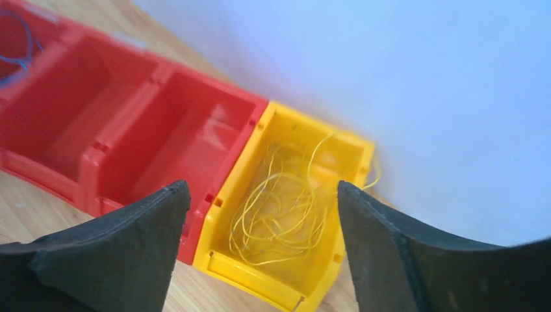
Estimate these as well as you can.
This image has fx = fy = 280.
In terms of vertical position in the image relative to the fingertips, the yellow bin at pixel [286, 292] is further down.
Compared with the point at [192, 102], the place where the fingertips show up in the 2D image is lower.
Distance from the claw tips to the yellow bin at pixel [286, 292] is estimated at 150 millimeters.
